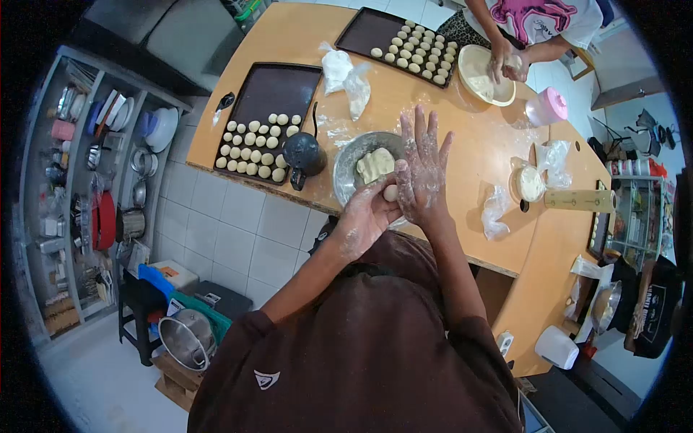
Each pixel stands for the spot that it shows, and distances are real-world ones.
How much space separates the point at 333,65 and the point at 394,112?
0.728 ft

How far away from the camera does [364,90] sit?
512mm

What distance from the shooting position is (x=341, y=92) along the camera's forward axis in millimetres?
564

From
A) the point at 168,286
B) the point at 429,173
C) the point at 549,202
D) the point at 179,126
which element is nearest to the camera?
the point at 429,173

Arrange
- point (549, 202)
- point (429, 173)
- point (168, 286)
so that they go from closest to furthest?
point (429, 173) → point (549, 202) → point (168, 286)

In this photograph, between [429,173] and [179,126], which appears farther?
[179,126]

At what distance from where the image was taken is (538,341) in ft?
2.06

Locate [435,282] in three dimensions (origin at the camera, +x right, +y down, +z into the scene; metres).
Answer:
(0.153, 0.106, 0.378)

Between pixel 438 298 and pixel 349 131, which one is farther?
pixel 349 131

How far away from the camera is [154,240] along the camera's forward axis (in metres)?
1.23

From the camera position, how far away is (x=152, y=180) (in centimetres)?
111.0

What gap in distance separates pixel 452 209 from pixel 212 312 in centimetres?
120.5

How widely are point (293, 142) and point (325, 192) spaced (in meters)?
0.17

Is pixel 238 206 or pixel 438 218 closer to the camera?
pixel 438 218

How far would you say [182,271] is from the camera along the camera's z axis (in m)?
1.21

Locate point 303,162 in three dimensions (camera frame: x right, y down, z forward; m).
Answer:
(-0.103, -0.134, 0.456)

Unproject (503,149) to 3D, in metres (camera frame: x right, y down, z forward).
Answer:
(0.490, -0.244, 0.561)

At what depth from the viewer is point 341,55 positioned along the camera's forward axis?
1.630ft

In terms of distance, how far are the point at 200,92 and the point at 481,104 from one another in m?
1.99

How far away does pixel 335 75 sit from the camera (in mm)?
516

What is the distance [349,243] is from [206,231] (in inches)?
56.97

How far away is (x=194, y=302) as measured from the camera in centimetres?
96.3

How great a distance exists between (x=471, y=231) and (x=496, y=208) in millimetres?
102
